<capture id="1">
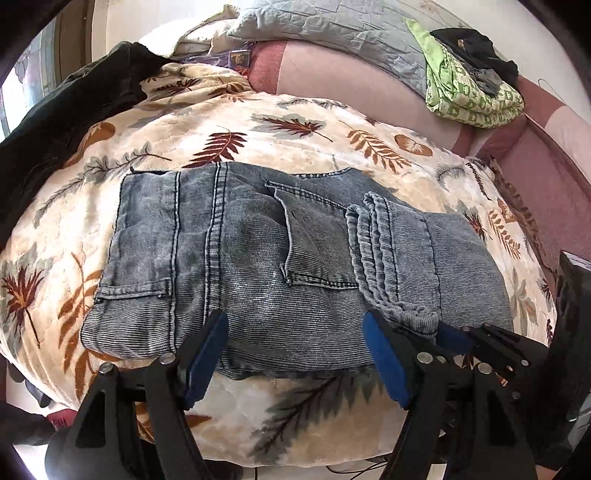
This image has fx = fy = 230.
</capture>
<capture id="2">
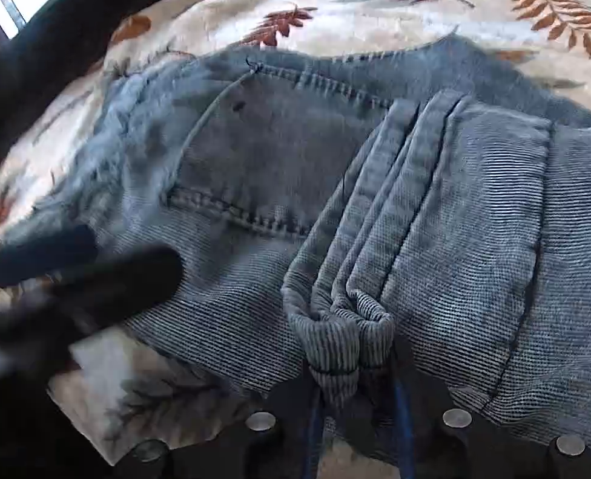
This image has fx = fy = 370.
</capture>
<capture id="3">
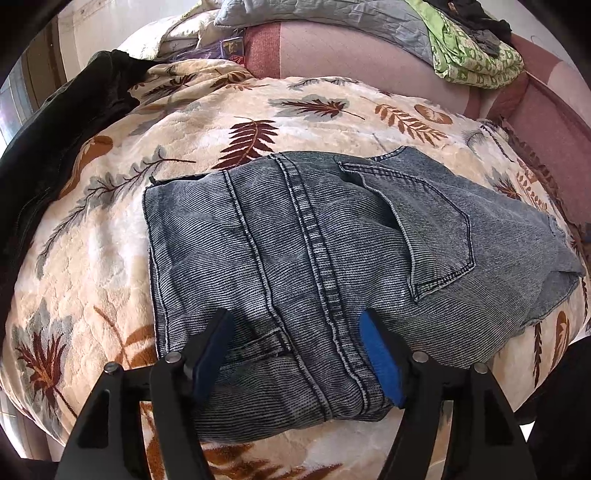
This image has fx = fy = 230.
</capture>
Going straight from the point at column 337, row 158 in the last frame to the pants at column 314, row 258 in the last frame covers 105 mm.
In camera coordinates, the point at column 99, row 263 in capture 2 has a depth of 94 mm.
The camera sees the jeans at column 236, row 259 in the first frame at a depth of 147 mm.
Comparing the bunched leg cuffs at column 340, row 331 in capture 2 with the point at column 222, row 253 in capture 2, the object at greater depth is the point at column 222, row 253 in capture 2.
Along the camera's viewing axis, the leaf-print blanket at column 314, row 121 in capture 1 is 404 mm out.
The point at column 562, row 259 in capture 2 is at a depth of 101 mm.
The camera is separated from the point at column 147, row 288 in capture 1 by 127 mm.
